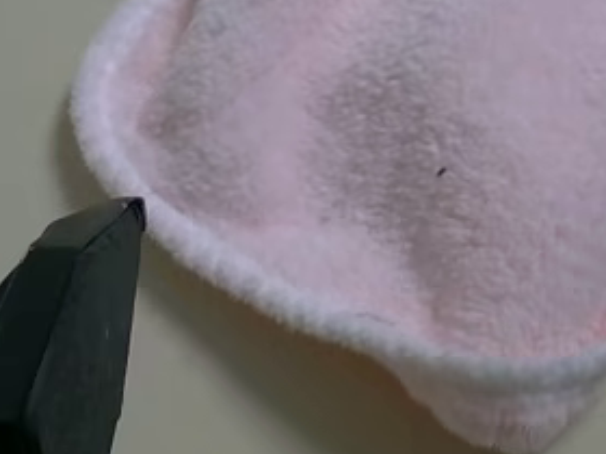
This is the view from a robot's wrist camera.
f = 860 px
Tell me the distance from the viewpoint to pixel <72, 76>.
Answer: The depth at pixel <72, 76> is 22.8 cm.
Give me the depth of pixel <239, 275>.
Answer: From the viewpoint of this photo, pixel <239, 275> is 19.0 cm away.
For this image, is pixel <358, 245> less than 39 cm away from the camera? (Y/N)
Answer: Y
Any idea how far pixel <488, 22> is from pixel <239, 275>?
Answer: The distance of pixel <488, 22> from pixel <239, 275> is about 8.8 cm.
depth of pixel <488, 22>
Answer: The estimated depth of pixel <488, 22> from the camera is 21.0 cm.
Which is nearest the camera out of pixel <76, 370> and pixel <143, 18>?
Answer: Pixel <76, 370> and pixel <143, 18> differ in depth, and the closer of them is pixel <76, 370>.
depth of pixel <581, 426>
Answer: The z-distance from the camera to pixel <581, 426> is 16.8 cm.
